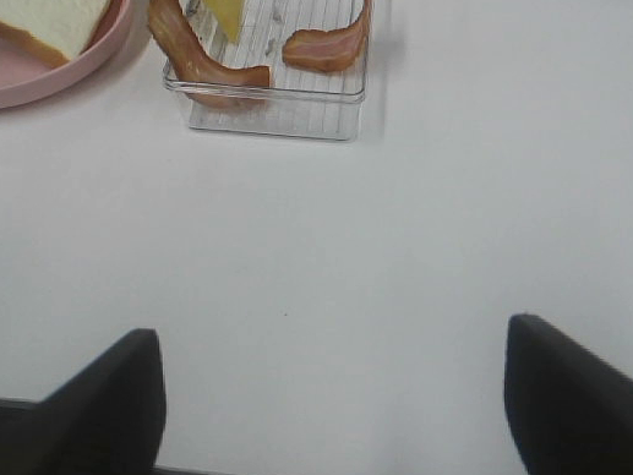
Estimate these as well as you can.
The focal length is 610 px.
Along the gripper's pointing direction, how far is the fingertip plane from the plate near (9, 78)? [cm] 35.6 cm ahead.
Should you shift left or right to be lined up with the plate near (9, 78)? I'd say left.
